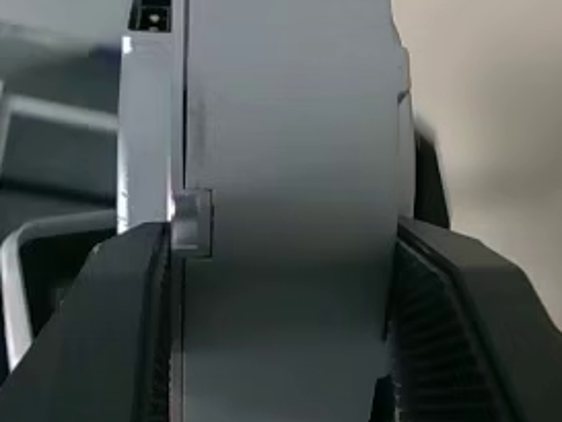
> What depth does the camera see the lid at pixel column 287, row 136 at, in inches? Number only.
3.5
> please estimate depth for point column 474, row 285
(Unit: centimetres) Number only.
7.8
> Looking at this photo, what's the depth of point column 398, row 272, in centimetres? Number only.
9.0
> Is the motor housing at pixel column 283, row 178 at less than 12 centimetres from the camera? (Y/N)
Y
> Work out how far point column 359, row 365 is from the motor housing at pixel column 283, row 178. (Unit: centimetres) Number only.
2.5
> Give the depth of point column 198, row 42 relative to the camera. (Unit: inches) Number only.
3.6
